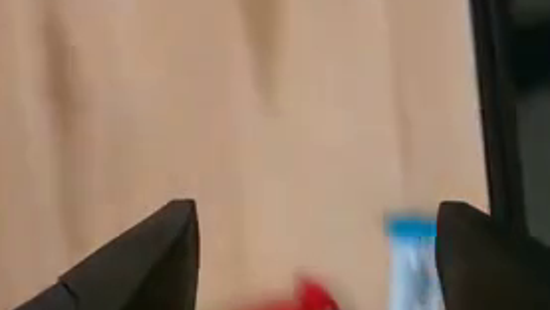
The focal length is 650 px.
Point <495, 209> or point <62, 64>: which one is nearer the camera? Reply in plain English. It looks like point <62, 64> is nearer.
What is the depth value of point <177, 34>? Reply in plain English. Approximately 12.5 inches.
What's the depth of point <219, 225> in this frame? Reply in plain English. Roughly 12.8 inches.
